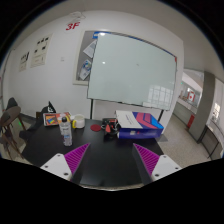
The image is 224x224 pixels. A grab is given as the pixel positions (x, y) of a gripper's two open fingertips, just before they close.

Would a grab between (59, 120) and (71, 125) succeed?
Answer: Yes

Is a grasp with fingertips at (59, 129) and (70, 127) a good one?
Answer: No

